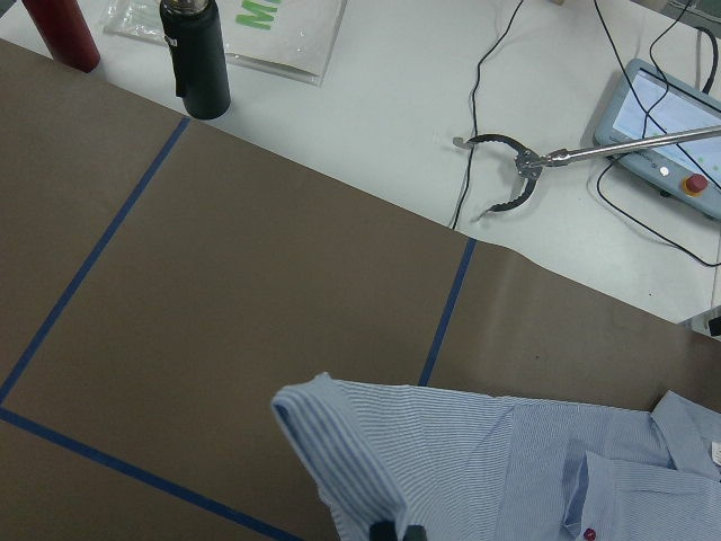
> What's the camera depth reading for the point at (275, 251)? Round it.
0.63 metres
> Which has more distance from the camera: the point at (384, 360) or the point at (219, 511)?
The point at (384, 360)
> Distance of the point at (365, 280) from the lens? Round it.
0.63 metres
